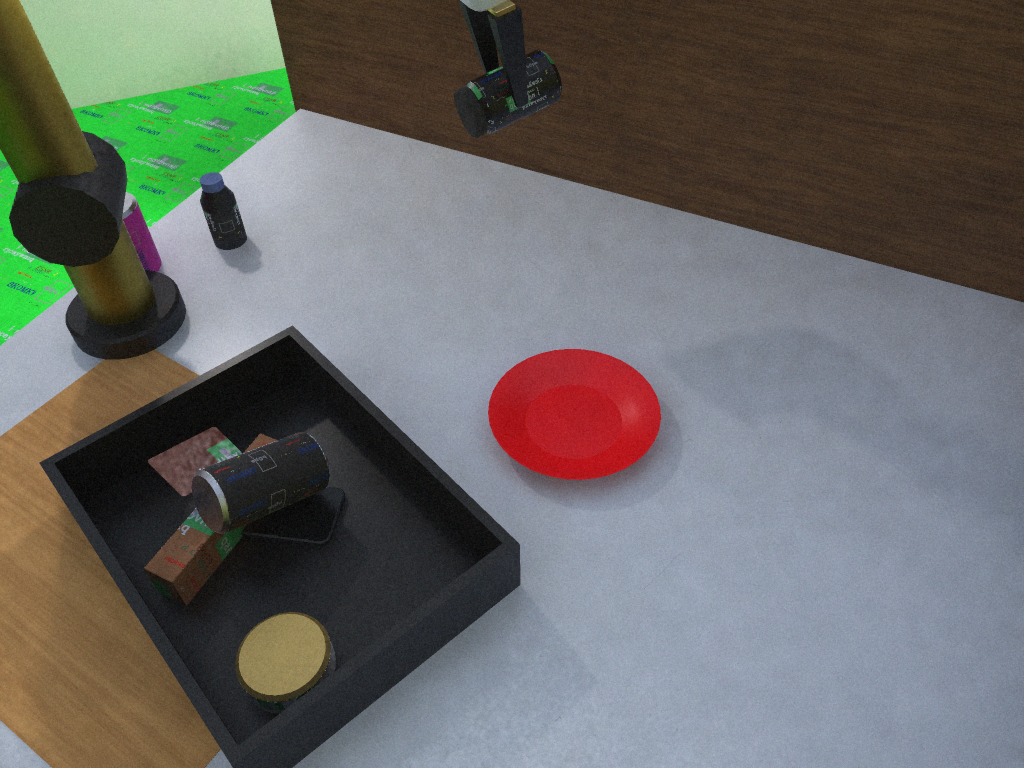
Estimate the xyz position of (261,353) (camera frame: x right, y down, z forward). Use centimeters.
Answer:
(-28.7, -3.5, 98.3)

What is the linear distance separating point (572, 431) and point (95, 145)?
63.5 cm

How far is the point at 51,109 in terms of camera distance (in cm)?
88.0

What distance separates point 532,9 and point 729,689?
0.885 m

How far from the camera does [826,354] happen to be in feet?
3.487

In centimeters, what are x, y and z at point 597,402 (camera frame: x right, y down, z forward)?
(10.1, 2.2, 101.2)

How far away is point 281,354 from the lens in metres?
1.005

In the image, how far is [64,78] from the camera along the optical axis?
2.727 meters

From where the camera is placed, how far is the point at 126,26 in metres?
2.687

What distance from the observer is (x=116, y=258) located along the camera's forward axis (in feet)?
3.332

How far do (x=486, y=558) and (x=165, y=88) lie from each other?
2.621m

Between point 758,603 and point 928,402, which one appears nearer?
point 758,603

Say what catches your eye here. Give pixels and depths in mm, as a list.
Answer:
- can (260, 482): 830 mm
- bottle (221, 212): 1180 mm

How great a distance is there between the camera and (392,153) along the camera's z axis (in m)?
1.386

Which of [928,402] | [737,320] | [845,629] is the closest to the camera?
[845,629]

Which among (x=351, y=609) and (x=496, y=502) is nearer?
(x=351, y=609)

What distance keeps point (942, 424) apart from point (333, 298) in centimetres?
76.8

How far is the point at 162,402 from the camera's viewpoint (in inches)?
36.57
